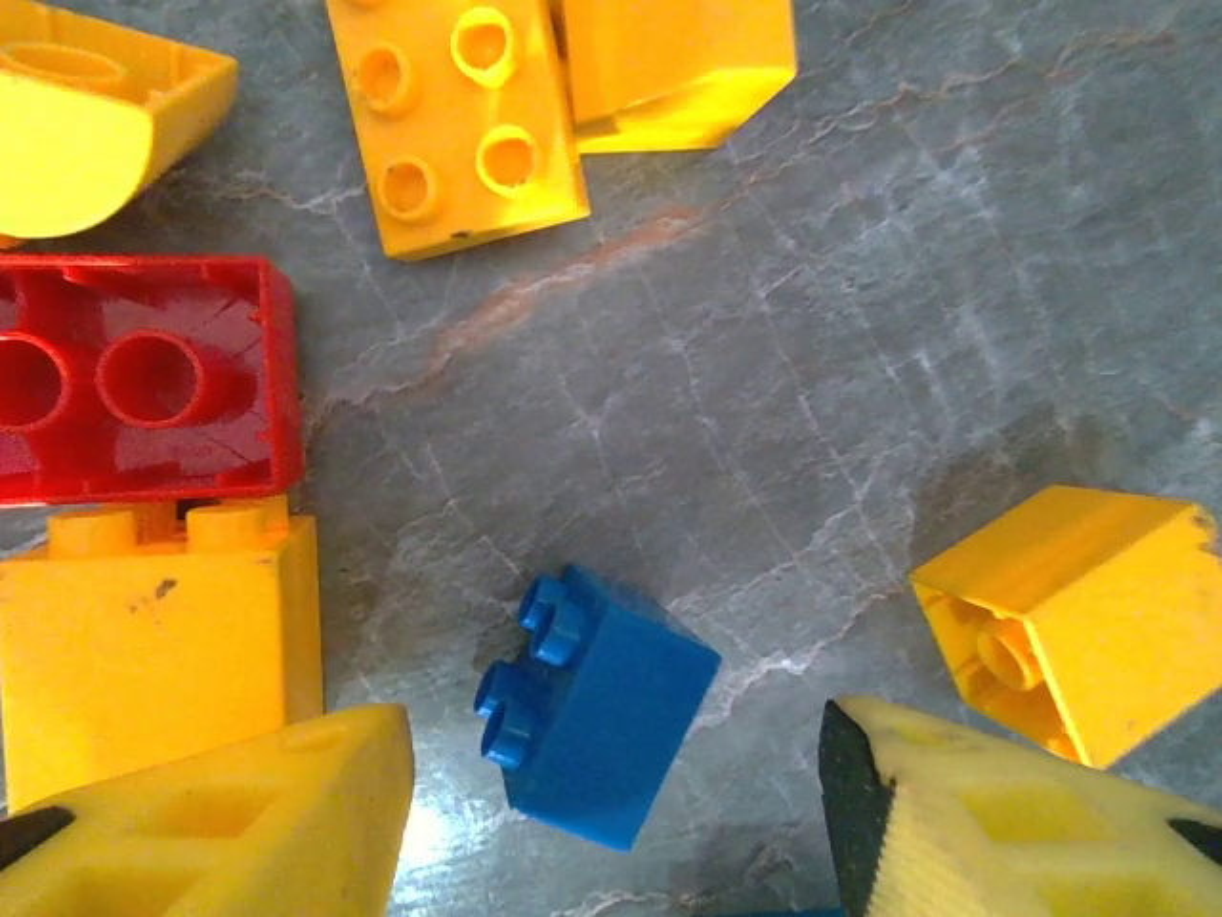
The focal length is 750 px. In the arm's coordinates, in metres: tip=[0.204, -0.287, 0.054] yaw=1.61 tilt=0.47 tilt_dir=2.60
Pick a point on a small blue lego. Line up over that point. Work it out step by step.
Small blue lego: at (592, 711)
Going straight down, the gripper lands at: (591, 706)
Gap right in the picture ≈ 0.000 m
Gap up in the picture ≈ -0.001 m
Picture right, in the arm's axes = (cos(yaw), sin(yaw)) = (cos(1.61), sin(1.61)) = (-0.039, 0.999)
Picture up, in the arm's axes = (-sin(yaw), cos(yaw)) = (-0.999, -0.039)
Move = gap right × picture right + gap up × picture up = 0.000 × (-0.039, 0.999) + (-0.001) × (-0.999, -0.039) = (0.001, 0.000) m
Target = tip + move = (0.204, -0.287) + (0.001, 0.000) = (0.205, -0.287) m
Distance to move = √(0.001² + 0.000²) = 0.001 m
Already lined up (within 0.02 m)? 0.001 < 0.02, so yes
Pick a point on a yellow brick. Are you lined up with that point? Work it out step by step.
Yellow brick: at (1075, 612)
Going straight down, the gripper lands at: (591, 706)
Gap right in the picture ≈ 0.080 m
Gap up in the picture ≈ 0.007 m
Picture right, in the arm's axes = (cos(yaw), sin(yaw)) = (cos(1.61), sin(1.61)) = (-0.039, 0.999)
Picture up, in the arm's axes = (-sin(yaw), cos(yaw)) = (-0.999, -0.039)
Move = gap right × picture right + gap up × picture up = 0.080 × (-0.039, 0.999) + 0.007 × (-0.999, -0.039) = (-0.010, 0.080) m
Target = tip + move = (0.204, -0.287) + (-0.010, 0.080) = (0.194, -0.207) m
Distance to move = √((-0.010)² + 0.080²) = 0.081 m
Lined up (within 0.02 m)? 0.081 ≥ 0.02, so no
